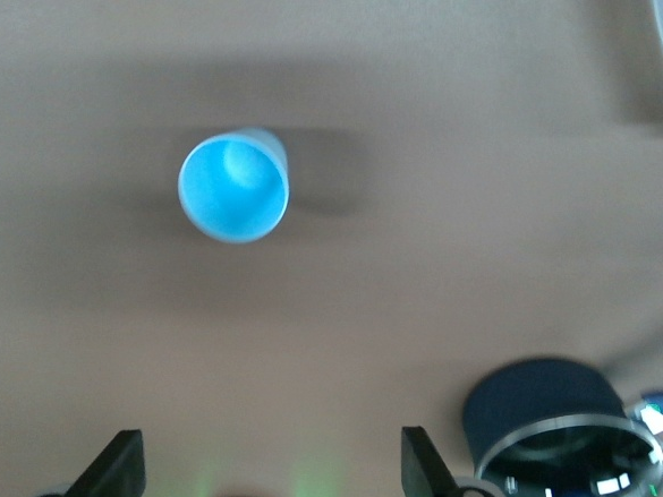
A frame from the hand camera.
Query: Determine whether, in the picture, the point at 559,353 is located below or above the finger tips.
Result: Above.
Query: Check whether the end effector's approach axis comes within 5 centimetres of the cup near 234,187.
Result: No.
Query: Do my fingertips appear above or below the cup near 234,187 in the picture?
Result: Below.
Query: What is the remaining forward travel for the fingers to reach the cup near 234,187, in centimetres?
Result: 23.5 centimetres.
